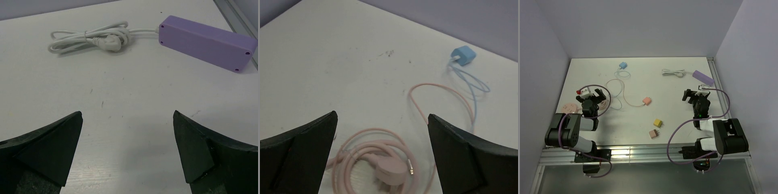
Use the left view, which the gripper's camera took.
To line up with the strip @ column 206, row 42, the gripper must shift right.
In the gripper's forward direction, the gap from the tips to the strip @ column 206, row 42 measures 155 mm.
